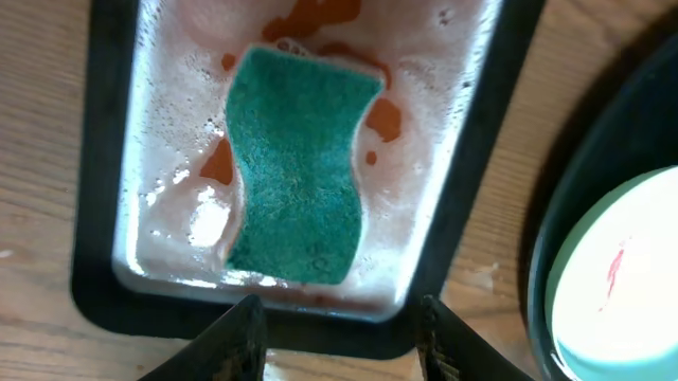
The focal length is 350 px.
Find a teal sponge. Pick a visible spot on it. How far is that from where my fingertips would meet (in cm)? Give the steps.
Where the fingertips would meet: pixel (338, 312), depth ~ 9.5 cm
Teal sponge: pixel (300, 100), depth ~ 16.7 cm
Ahead = object depth - fingertip depth = 16.7 - 9.5 = 7.2 cm
Right of the fingertips ~ -1.9 cm
Down from the fingertips ~ -7.8 cm
Straight-line distance = sqrt(ahead**2 + right**2 + down**2) = sqrt(7.2**2 + (-1.9)**2 + (-7.8)**2) = 10.8 cm
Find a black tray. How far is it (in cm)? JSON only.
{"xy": [128, 312], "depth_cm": 17.9}
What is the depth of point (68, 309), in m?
0.205
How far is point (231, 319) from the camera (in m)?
0.076
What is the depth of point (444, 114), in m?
0.196
